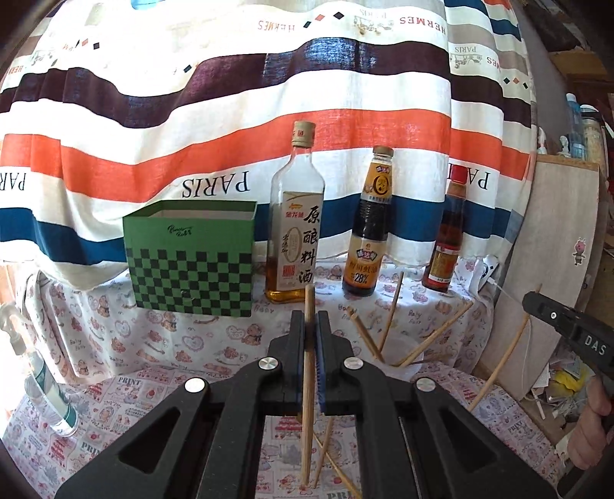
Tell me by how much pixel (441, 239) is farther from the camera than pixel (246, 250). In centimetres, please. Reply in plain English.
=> It's 13.7 cm deeper.
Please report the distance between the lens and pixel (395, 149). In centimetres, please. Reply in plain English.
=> Estimated at 32.6 cm.
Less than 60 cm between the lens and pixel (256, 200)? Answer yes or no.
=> yes
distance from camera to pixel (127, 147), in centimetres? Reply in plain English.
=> 27.3 cm or so.
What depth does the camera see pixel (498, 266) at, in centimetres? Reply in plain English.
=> 40.8 cm.
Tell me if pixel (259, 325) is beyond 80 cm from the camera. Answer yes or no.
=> no
